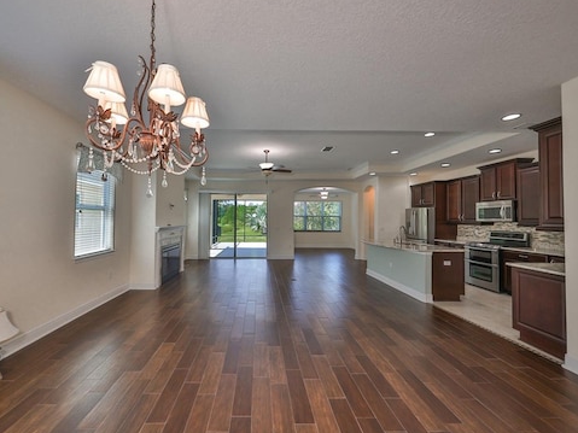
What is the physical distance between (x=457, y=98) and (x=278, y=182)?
23.0ft

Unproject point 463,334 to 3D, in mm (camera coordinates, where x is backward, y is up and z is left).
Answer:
(-3688, -1390, -2017)

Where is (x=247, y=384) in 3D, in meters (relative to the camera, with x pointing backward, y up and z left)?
(-2.39, -1.38, 0.36)

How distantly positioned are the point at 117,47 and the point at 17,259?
91.2 inches

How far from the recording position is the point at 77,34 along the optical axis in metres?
1.89

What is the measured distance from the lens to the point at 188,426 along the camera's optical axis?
187 centimetres

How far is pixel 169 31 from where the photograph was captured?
194cm

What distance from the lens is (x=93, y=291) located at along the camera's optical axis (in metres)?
4.03

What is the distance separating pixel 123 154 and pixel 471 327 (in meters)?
4.40

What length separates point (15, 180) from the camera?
8.51 feet

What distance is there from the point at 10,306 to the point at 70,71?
2.33 m

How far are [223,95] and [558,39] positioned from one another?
269 centimetres

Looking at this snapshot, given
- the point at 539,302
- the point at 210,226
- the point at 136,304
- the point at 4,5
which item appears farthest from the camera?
the point at 210,226

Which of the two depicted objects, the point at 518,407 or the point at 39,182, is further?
the point at 39,182

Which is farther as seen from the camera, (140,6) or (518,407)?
(518,407)

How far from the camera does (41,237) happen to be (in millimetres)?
2978

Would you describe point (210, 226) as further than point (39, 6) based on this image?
Yes

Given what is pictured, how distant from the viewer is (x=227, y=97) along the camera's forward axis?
301cm

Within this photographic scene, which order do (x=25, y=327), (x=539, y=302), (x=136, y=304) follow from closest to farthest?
(x=25, y=327) < (x=539, y=302) < (x=136, y=304)

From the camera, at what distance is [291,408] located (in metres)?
2.11

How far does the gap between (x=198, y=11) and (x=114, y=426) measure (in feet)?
8.96

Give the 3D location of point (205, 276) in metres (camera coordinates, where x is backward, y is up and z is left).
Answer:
(-6.73, -1.42, 2.04)

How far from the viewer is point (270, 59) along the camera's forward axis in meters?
2.34
